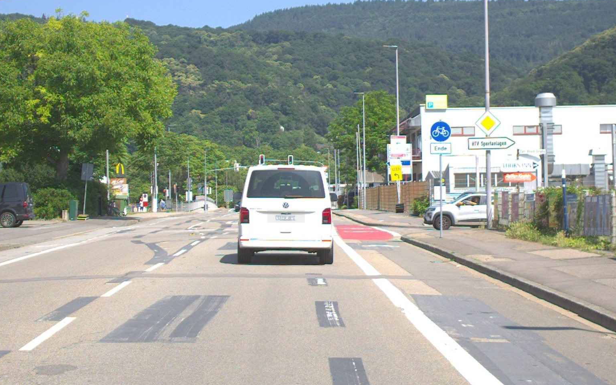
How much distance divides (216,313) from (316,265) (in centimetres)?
997

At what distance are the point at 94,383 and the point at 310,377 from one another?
5.75 feet

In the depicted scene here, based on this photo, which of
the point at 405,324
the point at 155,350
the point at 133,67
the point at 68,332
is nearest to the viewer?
the point at 155,350

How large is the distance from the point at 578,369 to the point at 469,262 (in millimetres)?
16347

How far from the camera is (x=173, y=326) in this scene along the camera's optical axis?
1525cm

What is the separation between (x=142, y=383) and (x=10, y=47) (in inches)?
2739

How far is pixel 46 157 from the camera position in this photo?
7831 centimetres

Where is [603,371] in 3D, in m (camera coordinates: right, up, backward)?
(2.52, -1.52, -11.78)

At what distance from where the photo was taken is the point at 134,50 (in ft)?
248

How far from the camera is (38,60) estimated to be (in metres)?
75.5

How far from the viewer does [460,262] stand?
28756 mm

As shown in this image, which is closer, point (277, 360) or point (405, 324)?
point (277, 360)

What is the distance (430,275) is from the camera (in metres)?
24.4

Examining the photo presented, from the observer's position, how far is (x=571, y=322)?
16153 mm

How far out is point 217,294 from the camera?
1945cm

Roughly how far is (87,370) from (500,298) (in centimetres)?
900

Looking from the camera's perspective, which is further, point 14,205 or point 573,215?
point 14,205

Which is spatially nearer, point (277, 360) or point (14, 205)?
point (277, 360)

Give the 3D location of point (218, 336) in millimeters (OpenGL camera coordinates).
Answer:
(-930, -1485, -14290)

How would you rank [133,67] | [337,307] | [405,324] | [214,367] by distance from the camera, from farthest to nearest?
[133,67], [337,307], [405,324], [214,367]

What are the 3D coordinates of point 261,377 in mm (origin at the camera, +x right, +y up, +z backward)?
(-382, -1522, -11408)

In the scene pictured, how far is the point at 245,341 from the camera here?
13.9m

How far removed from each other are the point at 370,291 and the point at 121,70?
55664 millimetres
